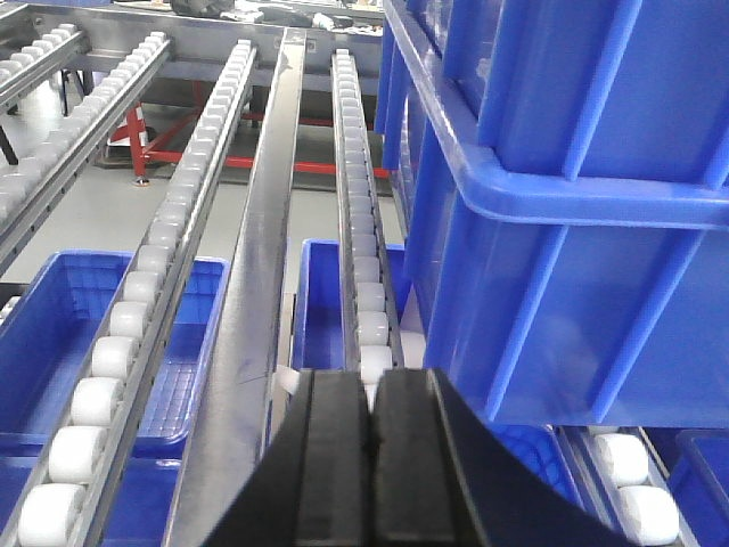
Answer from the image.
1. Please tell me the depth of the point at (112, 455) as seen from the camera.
It's roughly 30.9 centimeters from the lens.
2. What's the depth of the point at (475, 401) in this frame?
I'd estimate 31.6 centimeters.
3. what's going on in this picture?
a dark gripper is pointed at a metal rack with rows of white rollers, with blue plastic containers on it and below it.
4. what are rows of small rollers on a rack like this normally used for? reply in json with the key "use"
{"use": "letting bins or boxes slide along easily"}
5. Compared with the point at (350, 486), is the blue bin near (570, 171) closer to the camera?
no
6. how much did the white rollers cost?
can't tell from a photo
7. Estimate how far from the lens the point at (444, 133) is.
Looks like 29.1 centimeters.
